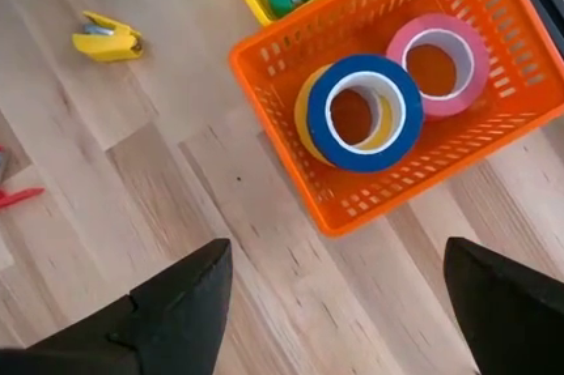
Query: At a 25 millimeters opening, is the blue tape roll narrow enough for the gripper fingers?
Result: nope
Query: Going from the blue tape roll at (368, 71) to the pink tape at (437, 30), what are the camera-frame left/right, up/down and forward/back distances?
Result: right 44 millimeters; up 30 millimeters; forward 23 millimeters
